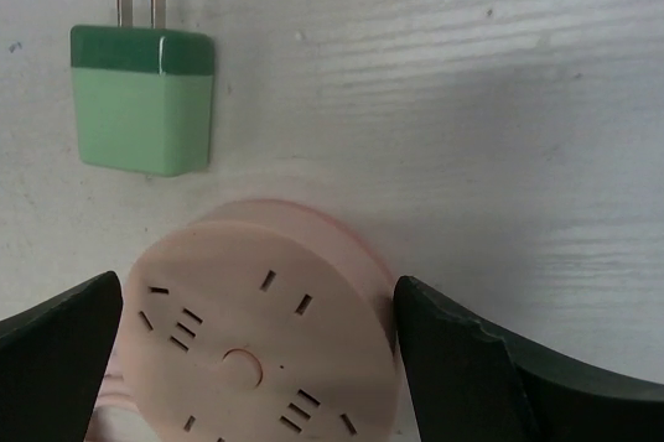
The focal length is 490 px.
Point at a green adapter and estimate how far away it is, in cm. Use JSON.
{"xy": [143, 81], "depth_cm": 14.6}
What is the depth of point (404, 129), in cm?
14.7
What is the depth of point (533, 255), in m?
0.143
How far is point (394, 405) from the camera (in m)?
0.141
